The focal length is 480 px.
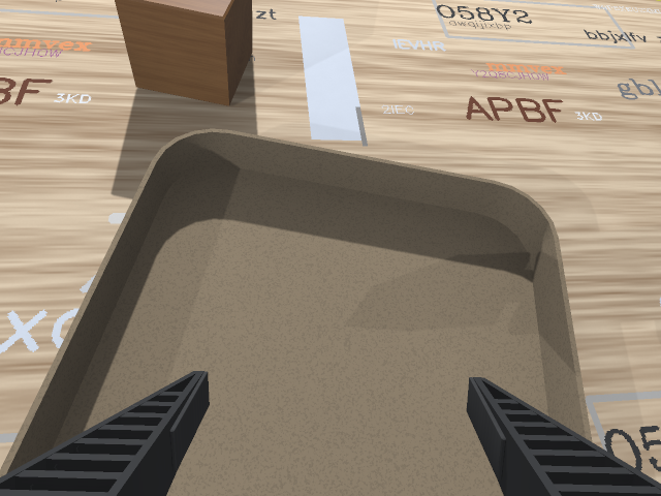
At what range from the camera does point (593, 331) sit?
22.8 cm

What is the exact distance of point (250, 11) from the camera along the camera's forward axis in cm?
28.7

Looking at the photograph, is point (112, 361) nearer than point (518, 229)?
Yes

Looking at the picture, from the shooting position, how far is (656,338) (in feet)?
0.755

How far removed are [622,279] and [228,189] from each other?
0.675 ft

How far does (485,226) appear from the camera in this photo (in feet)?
0.826

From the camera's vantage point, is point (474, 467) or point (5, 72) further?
point (5, 72)

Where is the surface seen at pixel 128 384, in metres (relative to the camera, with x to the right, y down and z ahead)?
(-0.077, 0.052, 0.185)

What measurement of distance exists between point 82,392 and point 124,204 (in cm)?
9.3

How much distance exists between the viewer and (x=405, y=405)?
194mm

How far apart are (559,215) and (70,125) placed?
0.270 metres

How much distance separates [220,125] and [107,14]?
0.127 metres

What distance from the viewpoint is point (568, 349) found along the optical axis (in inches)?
7.60

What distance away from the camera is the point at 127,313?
0.659 ft

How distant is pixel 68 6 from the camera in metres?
0.317

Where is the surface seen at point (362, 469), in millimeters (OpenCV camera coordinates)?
(12, 82, 178)

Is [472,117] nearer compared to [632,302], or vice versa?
[632,302]
